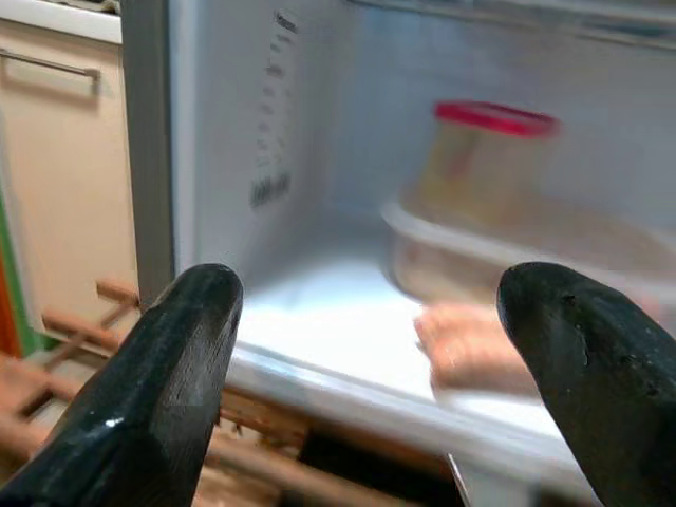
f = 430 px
Input: At what distance from the camera does pixel 430,262 appear, in millimetres?
Output: 274 millimetres.
Input: what is distance of pixel 133,414 to the camera
Give it in millimetres.
Output: 54 millimetres.
Input: From where this photo was taken, how far away is the pinkish wrapped packet at pixel 475,342, in millimetres?
Output: 214 millimetres.
Input: Given pixel 558,277 and pixel 500,244, return the one farther from the camera.
Output: Pixel 500,244.
Input: At what distance from the camera does pixel 317,108 appear, in millimetres?
Output: 331 millimetres.
Input: Straight-line distance, the pinkish wrapped packet at pixel 475,342 to pixel 281,282, in millimetres?
Output: 133 millimetres.
Input: Find the depth of pixel 289,131. Give it in millimetres.
Output: 292 millimetres.
